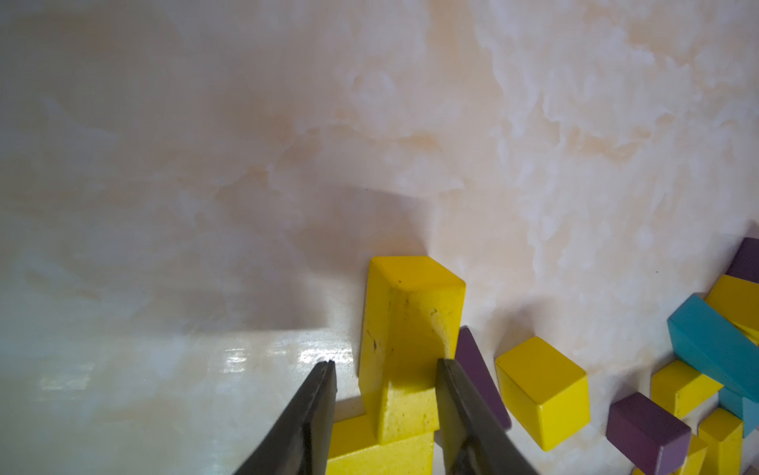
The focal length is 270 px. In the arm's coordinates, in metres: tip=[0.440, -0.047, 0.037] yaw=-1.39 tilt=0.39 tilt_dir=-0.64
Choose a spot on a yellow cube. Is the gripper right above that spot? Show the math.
Yellow cube: pixel (542, 390)
Spot straight below the gripper: (382, 377)
Error right in the picture: about 0.078 m
Error up in the picture: about -0.026 m
Picture right, in the arm's axes = (cos(yaw), sin(yaw)) = (cos(-1.39), sin(-1.39)) = (0.180, -0.984)
Picture up, in the arm's axes = (-sin(yaw), cos(yaw)) = (0.984, 0.180)
Move = error right * picture right + error up * picture up = 0.078 * (0.180, -0.984) + (-0.026) * (0.984, 0.180) = (-0.012, -0.081) m
Goal = tip + move = (0.440, -0.047) + (-0.012, -0.081) = (0.428, -0.128) m
Distance to move = sqrt((-0.012)^2 + (-0.081)^2) = 0.082 m
Lined up (within 0.02 m)? 0.082 >= 0.02, so no
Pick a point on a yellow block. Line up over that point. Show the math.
Yellow block: pixel (410, 329)
Spot straight below the gripper: (382, 377)
Error right in the picture: about 0.008 m
Error up in the picture: about 0.018 m
Picture right, in the arm's axes = (cos(yaw), sin(yaw)) = (cos(-1.39), sin(-1.39)) = (0.180, -0.984)
Picture up, in the arm's axes = (-sin(yaw), cos(yaw)) = (0.984, 0.180)
Move = error right * picture right + error up * picture up = 0.008 * (0.180, -0.984) + 0.018 * (0.984, 0.180) = (0.019, -0.005) m
Goal = tip + move = (0.440, -0.047) + (0.019, -0.005) = (0.459, -0.052) m
Distance to move = sqrt(0.019^2 + (-0.005)^2) = 0.01965 m
Lined up to begin with (within 0.02 m)? 0.01965 < 0.02, so yes
